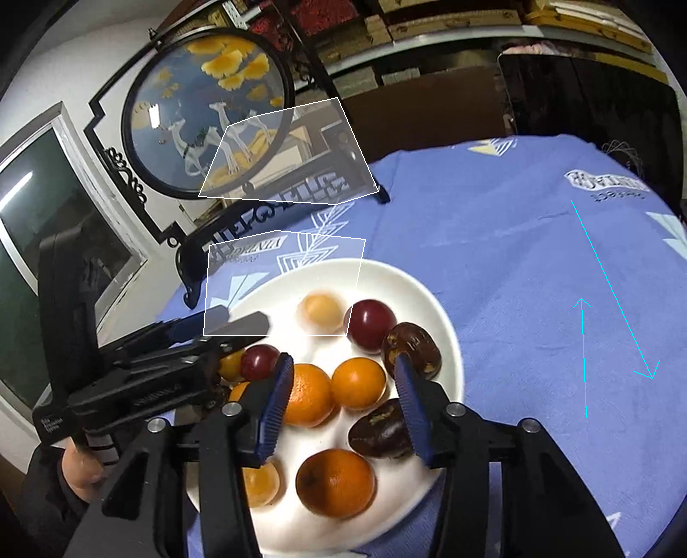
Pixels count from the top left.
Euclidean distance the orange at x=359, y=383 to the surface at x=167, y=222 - 1.450m
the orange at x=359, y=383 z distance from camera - 0.154m
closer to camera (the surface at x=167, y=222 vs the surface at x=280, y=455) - The surface at x=280, y=455
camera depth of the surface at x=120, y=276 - 0.985m
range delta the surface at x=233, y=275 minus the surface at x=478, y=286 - 0.208m
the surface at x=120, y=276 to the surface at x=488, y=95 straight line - 1.837m
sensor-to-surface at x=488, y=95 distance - 0.679m
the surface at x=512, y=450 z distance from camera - 0.062m
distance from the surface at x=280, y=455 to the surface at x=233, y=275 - 0.325m
